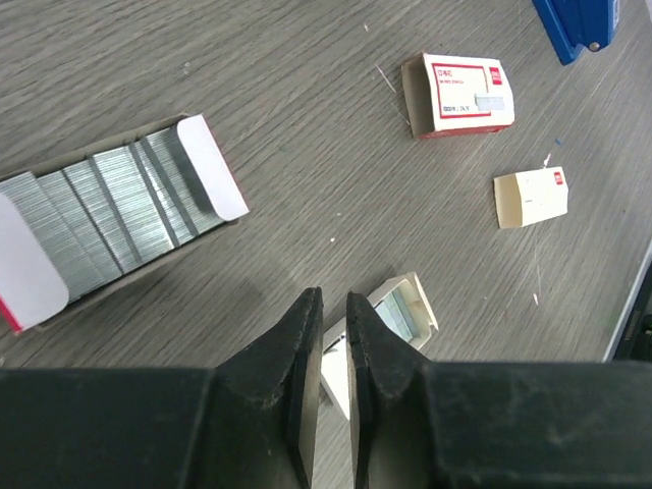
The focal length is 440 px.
Depth of pixel (236, 237) from the viewer in mm? 164 millimeters
I'm trying to figure out if pixel (614, 218) or pixel (474, 213) is closer to the camera. Which? pixel (474, 213)
Compute the depth of pixel (347, 164) in camera coordinates. Give it in mm. 196 millimeters
Estimate the distance from the camera to pixel (565, 254). Give it in mm. 304 millimeters
Of pixel (403, 25) and pixel (116, 84), which has the smaller depth? pixel (116, 84)
